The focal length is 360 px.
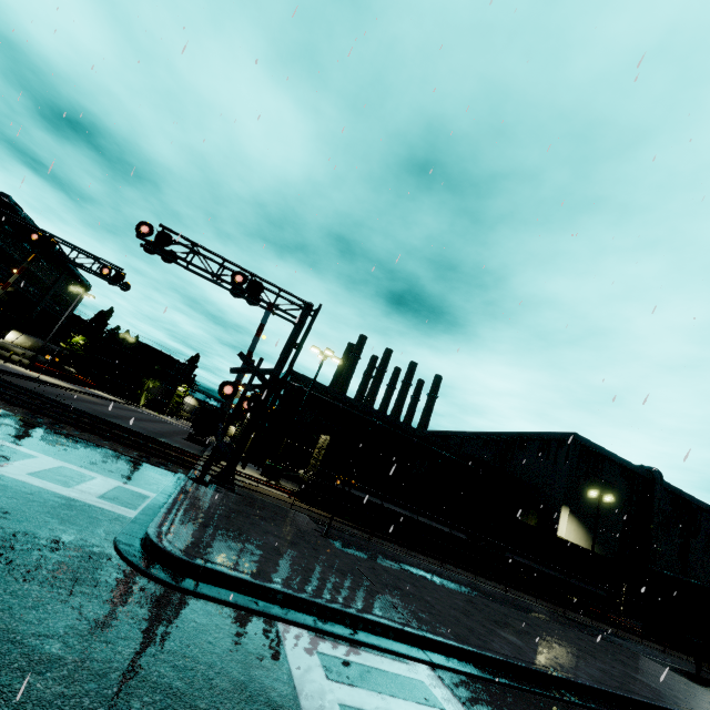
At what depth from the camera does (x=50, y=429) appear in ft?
42.3

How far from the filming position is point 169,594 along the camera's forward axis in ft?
16.3

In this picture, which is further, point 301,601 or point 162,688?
point 301,601

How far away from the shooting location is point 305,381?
39656 millimetres

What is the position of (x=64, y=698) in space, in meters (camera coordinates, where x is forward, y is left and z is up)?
(2.78, 2.27, -2.69)

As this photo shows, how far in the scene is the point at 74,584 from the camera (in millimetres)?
4305

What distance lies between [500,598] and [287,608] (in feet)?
49.8

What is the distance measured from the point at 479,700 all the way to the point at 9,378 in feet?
105

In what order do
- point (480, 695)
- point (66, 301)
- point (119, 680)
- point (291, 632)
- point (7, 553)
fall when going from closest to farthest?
1. point (119, 680)
2. point (7, 553)
3. point (291, 632)
4. point (480, 695)
5. point (66, 301)

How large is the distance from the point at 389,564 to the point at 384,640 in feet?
28.5

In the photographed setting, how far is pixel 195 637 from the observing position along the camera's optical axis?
424cm

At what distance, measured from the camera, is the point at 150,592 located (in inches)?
189

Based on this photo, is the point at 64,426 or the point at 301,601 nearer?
the point at 301,601

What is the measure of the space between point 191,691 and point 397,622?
448 centimetres

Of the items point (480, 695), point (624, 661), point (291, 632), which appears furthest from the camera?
point (624, 661)

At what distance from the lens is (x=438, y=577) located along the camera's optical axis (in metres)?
15.4

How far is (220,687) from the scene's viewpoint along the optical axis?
359 cm

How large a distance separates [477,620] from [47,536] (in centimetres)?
997

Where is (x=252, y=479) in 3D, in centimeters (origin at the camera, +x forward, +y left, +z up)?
(2048, 592, -720)

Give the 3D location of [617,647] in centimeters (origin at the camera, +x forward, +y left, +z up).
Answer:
(1499, -1108, -1235)

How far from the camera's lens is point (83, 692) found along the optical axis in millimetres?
2896

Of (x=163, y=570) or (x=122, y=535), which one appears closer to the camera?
(x=163, y=570)

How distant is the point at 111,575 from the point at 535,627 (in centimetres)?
1325
